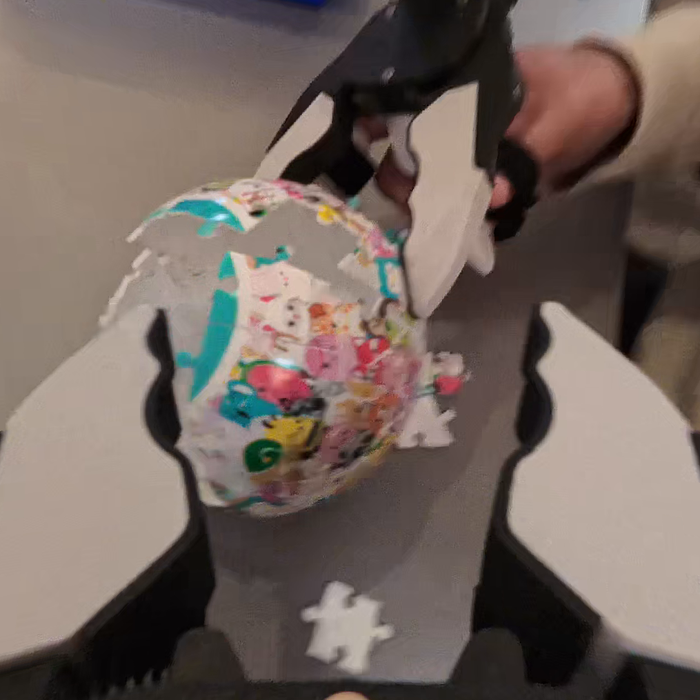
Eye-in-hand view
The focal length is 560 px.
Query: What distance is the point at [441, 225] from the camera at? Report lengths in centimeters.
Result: About 19 cm.
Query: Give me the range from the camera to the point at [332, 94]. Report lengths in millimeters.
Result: About 259 mm.
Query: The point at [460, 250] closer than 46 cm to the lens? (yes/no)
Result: Yes.
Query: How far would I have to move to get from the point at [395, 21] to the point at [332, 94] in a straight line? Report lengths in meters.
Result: About 0.04 m.
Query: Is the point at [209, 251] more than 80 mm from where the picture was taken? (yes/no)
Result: Yes.
